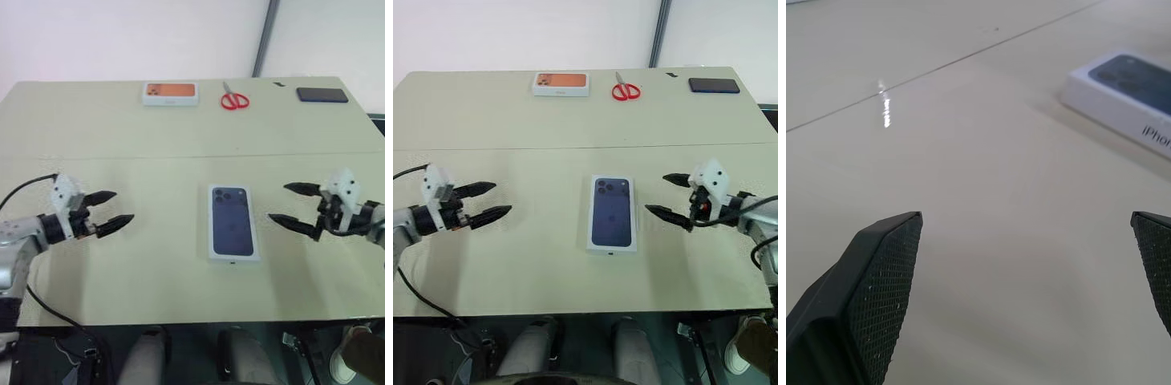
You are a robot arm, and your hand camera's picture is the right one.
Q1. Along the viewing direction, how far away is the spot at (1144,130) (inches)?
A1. 8.8 inches.

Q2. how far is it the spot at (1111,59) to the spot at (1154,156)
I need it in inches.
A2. 3.9 inches.

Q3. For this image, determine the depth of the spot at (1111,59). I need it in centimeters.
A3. 27.0 centimeters.

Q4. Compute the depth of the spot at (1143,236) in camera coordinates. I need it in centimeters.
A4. 9.4 centimeters.

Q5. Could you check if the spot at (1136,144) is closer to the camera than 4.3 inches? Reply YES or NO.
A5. NO.

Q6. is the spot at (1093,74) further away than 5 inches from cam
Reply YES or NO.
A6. YES.

